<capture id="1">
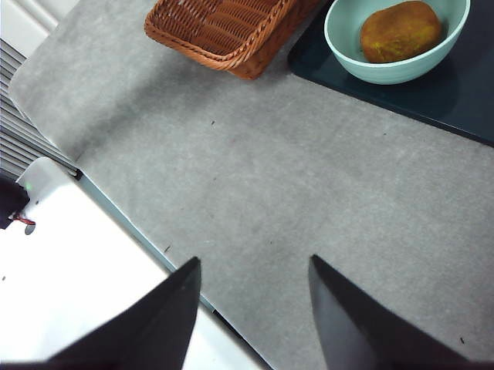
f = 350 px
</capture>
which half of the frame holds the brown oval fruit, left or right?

Right.

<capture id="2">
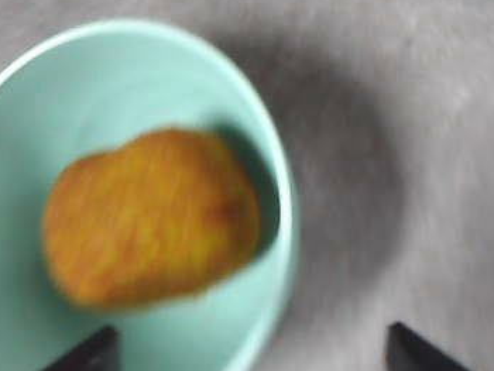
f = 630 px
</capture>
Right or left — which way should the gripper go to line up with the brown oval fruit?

Left.

